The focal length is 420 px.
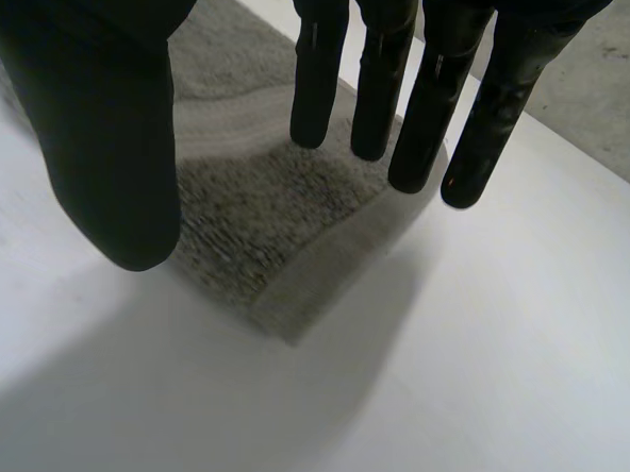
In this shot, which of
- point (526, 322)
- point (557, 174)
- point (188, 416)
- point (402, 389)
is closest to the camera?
point (188, 416)

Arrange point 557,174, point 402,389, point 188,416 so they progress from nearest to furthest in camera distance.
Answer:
point 188,416 < point 402,389 < point 557,174

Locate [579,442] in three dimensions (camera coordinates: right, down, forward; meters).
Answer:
(0.168, 0.131, 0.262)

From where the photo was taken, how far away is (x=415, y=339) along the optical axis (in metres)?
0.26

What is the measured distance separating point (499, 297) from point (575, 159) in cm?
31.3

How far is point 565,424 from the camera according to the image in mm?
267

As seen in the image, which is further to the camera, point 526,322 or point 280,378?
point 526,322

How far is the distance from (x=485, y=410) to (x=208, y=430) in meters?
0.17

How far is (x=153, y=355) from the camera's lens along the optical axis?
0.663ft

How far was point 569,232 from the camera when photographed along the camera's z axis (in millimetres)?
392

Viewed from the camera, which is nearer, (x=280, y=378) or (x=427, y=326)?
(x=280, y=378)

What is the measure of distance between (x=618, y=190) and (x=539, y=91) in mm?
163

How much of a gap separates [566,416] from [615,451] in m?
0.04

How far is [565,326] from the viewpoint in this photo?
0.32 metres

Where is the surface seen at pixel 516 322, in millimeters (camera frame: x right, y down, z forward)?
(146, 63, 302)

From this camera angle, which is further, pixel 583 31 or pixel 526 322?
pixel 583 31

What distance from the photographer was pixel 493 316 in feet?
0.97

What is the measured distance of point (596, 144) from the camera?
1.808 feet

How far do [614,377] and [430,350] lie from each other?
0.519 feet

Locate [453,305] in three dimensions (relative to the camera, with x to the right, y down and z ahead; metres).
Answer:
(0.096, 0.048, 0.290)

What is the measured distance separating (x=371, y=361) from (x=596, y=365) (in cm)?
18.7

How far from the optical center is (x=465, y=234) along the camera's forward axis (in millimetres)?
336

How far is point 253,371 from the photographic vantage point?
0.21 metres
